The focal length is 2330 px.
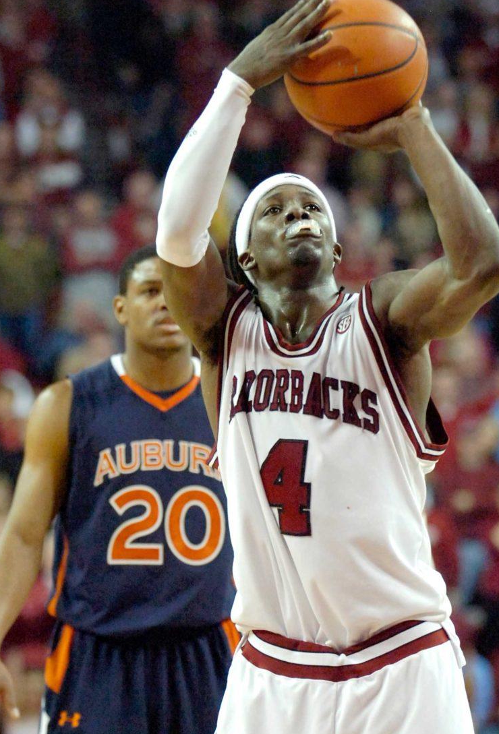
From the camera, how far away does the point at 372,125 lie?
6.31 meters

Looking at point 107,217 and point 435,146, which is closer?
point 435,146

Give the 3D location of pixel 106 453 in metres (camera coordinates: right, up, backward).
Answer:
(-0.52, -0.32, -8.50)

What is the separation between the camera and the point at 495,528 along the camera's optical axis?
1508 cm

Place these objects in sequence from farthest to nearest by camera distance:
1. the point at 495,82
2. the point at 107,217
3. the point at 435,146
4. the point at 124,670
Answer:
1. the point at 495,82
2. the point at 107,217
3. the point at 124,670
4. the point at 435,146

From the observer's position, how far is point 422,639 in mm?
5886

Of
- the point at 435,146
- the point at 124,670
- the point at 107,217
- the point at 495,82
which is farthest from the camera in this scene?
the point at 495,82

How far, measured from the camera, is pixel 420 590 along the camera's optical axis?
595 cm

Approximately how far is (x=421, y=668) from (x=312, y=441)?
65cm

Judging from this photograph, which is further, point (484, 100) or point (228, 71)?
point (484, 100)

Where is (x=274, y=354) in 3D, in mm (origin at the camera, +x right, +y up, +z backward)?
(67, 35, -6312)

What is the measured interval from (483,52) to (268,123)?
392 centimetres

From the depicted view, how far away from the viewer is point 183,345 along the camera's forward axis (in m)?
8.85

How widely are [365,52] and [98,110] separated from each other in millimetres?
16469

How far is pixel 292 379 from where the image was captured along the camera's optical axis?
6160 millimetres

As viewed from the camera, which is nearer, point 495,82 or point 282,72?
point 282,72

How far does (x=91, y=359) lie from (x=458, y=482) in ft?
8.95

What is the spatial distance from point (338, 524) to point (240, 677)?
22.2 inches

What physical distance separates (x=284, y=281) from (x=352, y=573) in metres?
1.04

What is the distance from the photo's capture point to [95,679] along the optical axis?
818 centimetres

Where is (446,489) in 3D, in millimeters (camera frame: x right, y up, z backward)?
(1367, -851, -16176)

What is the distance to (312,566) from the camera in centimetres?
587

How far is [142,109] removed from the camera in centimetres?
2316
